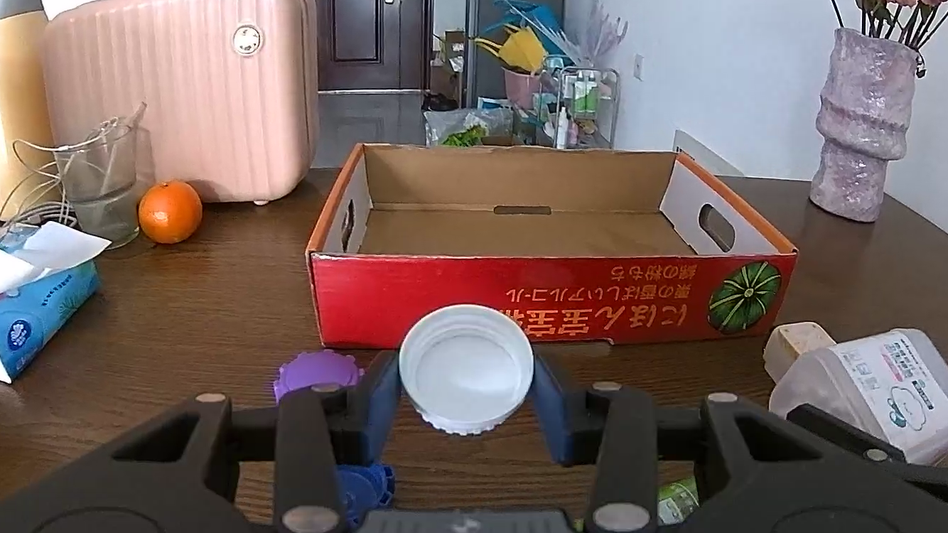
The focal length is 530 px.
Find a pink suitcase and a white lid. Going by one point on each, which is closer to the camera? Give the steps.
Pink suitcase: at (212, 44), depth ≈ 43.9 cm
White lid: at (465, 358), depth ≈ 15.1 cm
Comparison: 15.1 < 43.9
Closer: white lid
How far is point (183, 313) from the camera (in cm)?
35.7
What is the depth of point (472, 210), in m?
0.54
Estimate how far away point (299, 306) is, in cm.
37.6
